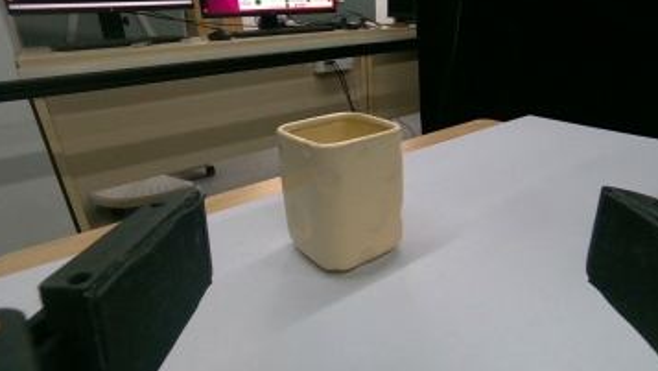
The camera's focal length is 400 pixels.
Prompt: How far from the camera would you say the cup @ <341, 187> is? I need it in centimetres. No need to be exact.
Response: 28 centimetres.

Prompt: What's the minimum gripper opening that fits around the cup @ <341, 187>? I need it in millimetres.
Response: 95 millimetres.

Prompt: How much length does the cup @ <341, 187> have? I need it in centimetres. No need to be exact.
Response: 14 centimetres.

